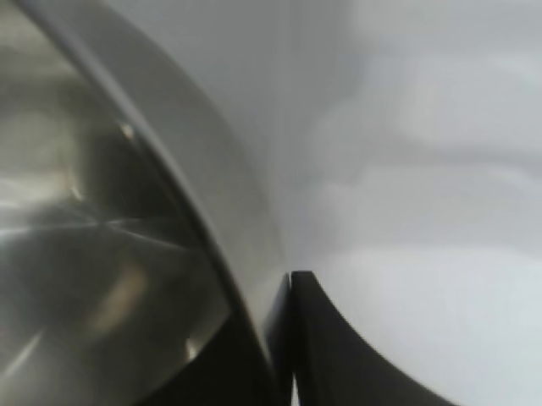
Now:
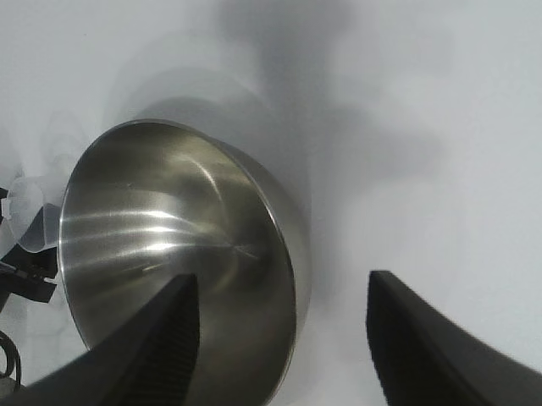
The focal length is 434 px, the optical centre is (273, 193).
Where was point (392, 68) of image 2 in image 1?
out of view
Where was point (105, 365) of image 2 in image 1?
on the gripper
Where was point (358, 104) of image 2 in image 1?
out of view
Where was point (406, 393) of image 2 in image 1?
on the gripper
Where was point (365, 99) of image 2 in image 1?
out of view
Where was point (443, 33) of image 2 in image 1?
out of view
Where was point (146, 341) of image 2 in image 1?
on the gripper
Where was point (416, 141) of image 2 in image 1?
out of view
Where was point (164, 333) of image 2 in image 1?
on the gripper
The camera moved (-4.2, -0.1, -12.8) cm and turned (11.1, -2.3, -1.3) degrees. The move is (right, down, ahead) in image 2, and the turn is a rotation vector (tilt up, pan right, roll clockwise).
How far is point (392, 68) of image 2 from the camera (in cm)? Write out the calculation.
Match in image 1: out of view, so can't triangulate
Depth ≈ 19.8 cm
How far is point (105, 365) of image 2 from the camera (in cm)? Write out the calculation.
Match in image 1: it moves with the camera, so can't triangulate
Depth ≈ 7.5 cm
